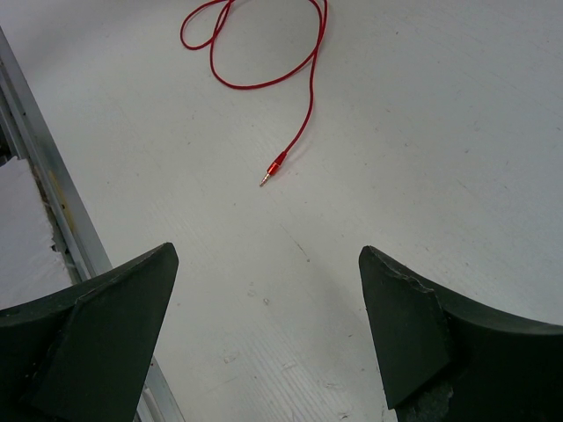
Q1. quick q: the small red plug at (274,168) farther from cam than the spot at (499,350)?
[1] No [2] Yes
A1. [2]

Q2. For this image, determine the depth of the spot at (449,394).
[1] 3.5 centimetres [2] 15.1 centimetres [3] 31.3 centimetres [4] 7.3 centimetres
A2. [4]

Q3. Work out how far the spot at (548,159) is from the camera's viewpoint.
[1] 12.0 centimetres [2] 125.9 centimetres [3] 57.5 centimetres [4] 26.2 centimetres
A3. [4]

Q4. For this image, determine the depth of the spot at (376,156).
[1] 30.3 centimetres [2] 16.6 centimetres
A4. [1]

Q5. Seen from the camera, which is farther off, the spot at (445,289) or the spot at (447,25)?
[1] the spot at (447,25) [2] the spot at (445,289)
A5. [1]

